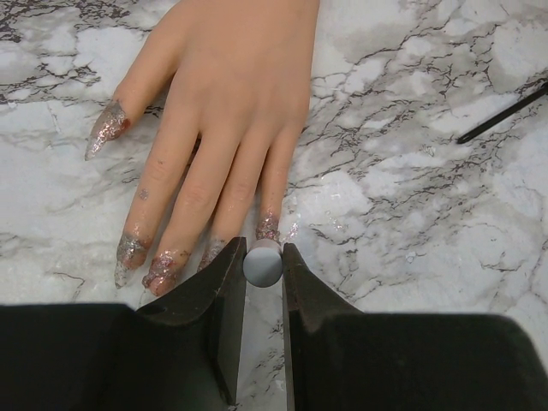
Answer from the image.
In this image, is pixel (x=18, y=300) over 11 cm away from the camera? yes
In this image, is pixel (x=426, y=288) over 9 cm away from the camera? yes
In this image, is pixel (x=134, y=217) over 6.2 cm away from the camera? yes
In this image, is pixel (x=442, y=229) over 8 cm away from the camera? yes
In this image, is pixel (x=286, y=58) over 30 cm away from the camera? no
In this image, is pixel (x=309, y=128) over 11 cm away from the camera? yes
